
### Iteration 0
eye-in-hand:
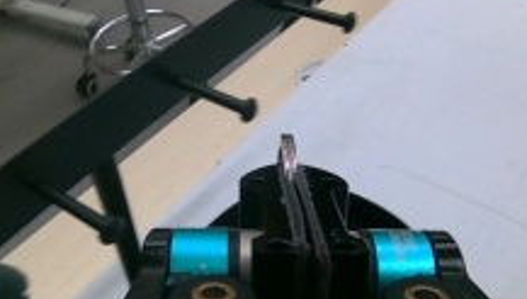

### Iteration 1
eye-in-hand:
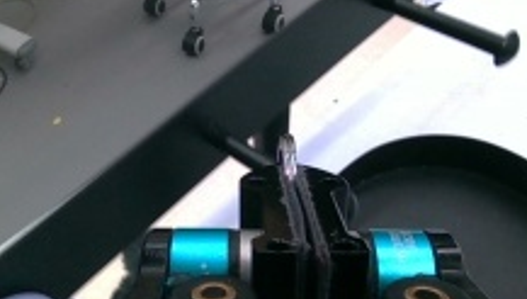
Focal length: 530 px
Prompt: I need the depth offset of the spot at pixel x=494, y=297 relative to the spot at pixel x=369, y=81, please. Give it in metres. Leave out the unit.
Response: -0.109

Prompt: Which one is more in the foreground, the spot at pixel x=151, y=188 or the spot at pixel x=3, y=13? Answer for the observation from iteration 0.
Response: spot at pixel x=151, y=188

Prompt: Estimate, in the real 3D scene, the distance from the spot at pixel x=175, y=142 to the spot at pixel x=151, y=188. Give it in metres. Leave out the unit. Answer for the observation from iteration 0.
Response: 0.060

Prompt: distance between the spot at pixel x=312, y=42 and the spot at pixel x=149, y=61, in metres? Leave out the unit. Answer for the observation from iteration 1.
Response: 1.312

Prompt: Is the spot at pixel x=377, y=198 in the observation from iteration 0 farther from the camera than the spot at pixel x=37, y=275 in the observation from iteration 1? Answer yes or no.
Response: Yes

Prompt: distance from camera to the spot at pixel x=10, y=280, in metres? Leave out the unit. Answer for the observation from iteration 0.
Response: 0.173

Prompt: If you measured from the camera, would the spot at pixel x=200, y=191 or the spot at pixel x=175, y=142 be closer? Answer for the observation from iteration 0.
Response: spot at pixel x=200, y=191

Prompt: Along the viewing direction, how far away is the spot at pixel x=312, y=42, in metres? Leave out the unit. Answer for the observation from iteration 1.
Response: 0.140

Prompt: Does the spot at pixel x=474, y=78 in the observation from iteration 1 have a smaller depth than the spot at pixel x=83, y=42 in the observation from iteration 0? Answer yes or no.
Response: Yes

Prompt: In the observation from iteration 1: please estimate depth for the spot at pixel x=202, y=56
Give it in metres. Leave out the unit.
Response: 1.398

